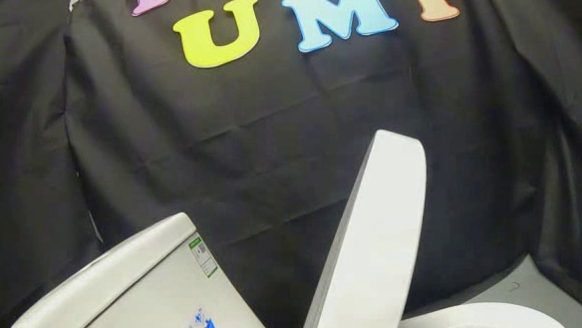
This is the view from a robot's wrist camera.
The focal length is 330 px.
The camera sees the black cloth wall at pixel (545, 101) at a depth of 863mm.
Relative to the camera, the spot at pixel (449, 26) sits at a depth of 1054mm.
The Euclidean distance from the black cloth wall at pixel (545, 101) to the spot at pixel (502, 201) measures 459mm.
